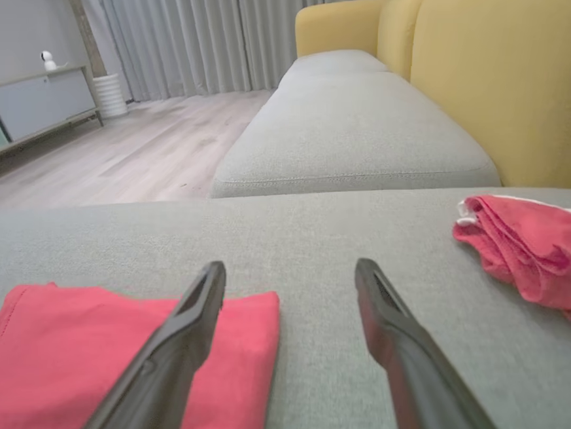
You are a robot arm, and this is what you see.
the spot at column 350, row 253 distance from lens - 0.30 meters
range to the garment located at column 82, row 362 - 0.18 meters
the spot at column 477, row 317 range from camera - 0.22 meters
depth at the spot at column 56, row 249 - 0.37 meters
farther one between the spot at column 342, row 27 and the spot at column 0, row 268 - the spot at column 342, row 27
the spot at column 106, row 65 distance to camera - 3.34 meters
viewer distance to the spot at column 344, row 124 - 0.73 meters
